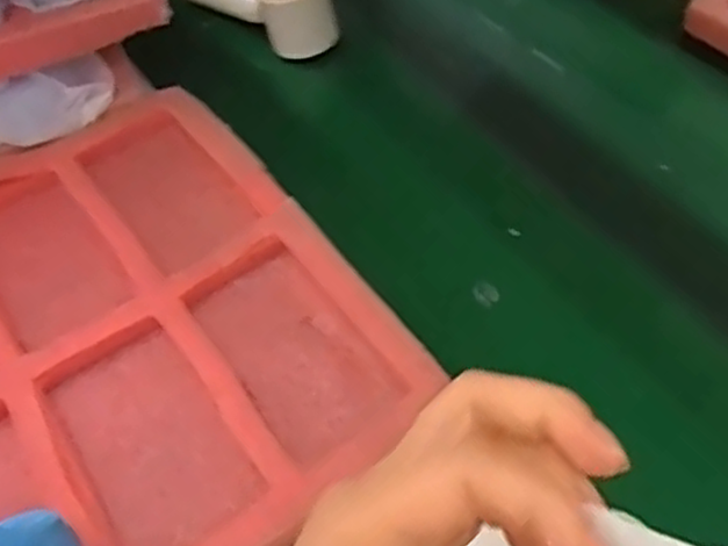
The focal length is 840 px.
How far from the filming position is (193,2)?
0.703m

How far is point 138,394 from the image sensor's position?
1.583 ft

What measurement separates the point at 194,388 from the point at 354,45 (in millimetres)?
344

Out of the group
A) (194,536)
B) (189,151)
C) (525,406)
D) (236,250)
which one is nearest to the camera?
(525,406)

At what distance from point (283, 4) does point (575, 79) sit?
0.932ft

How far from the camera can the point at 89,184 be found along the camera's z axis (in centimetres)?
58.4

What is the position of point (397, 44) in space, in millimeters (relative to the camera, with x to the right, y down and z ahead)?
(29, -195, 702)

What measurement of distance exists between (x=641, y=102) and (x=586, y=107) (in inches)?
2.02

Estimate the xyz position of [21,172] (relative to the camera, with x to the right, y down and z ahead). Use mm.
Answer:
(-235, -70, 577)

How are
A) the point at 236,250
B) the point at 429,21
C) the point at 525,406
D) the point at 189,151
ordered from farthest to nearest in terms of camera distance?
the point at 429,21, the point at 189,151, the point at 236,250, the point at 525,406

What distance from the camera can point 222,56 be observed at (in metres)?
0.725

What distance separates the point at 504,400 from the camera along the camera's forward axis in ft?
0.811

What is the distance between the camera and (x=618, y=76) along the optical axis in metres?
0.758

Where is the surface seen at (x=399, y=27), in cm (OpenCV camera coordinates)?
(3.1, -20.8, 69.6)

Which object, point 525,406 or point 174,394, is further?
point 174,394

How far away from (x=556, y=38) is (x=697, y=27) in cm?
14.4

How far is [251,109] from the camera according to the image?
72.3 centimetres

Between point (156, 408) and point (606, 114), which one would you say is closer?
point (156, 408)

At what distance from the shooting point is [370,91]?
715 millimetres

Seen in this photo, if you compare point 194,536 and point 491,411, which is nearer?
point 491,411

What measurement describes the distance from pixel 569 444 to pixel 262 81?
1.776 feet

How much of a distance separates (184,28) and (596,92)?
380 mm

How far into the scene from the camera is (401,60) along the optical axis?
711mm
